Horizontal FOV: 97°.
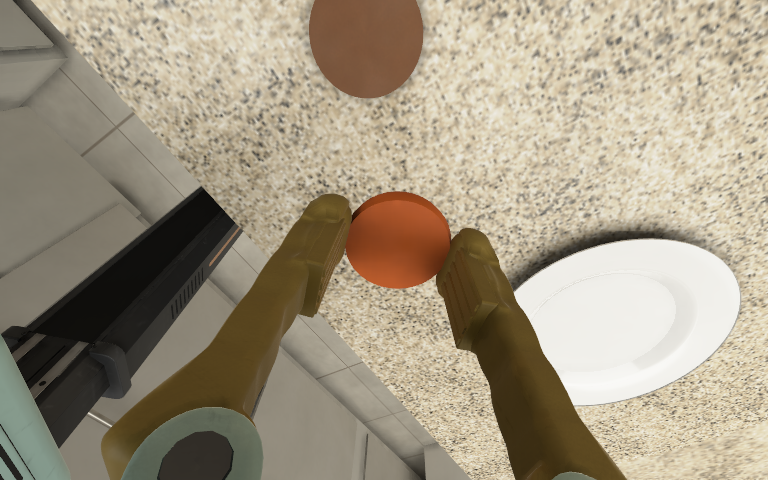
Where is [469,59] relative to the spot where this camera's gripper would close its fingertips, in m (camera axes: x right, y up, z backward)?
(0.065, 0.150, -0.144)

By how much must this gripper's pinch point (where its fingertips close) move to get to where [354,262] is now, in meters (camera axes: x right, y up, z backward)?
(-0.016, -0.007, 0.000)

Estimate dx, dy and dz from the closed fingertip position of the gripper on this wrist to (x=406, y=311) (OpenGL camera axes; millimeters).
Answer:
(24, -88, -294)

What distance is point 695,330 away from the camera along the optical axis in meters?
0.406

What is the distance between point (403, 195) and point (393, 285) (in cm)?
3.9

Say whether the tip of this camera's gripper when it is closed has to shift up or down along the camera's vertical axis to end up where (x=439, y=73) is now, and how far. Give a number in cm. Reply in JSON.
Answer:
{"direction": "up", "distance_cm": 14.1}

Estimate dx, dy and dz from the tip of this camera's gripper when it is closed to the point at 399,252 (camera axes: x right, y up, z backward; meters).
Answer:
(0.001, -0.003, 0.004)

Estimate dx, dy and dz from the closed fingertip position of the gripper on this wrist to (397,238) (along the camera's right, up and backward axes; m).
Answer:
(0.000, 0.003, 0.007)

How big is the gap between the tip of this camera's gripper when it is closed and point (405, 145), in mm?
205

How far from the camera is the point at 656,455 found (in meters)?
0.584

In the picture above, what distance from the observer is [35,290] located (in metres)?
0.853

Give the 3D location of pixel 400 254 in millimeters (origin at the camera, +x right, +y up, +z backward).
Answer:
(6, -6, -133)

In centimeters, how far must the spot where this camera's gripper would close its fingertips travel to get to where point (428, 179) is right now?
21.3

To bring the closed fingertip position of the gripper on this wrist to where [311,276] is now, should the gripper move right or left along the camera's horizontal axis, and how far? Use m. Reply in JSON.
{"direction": "left", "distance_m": 0.026}

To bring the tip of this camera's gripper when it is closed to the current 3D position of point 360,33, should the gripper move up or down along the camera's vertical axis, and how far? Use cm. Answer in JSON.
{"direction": "up", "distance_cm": 16.4}

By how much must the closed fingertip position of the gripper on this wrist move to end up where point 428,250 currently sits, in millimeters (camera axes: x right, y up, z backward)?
(12, -2, 5)

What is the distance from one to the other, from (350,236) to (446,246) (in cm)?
3.7

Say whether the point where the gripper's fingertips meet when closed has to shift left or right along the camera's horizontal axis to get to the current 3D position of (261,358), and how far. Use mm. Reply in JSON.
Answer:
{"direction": "left", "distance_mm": 30}

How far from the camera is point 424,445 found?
205.7cm
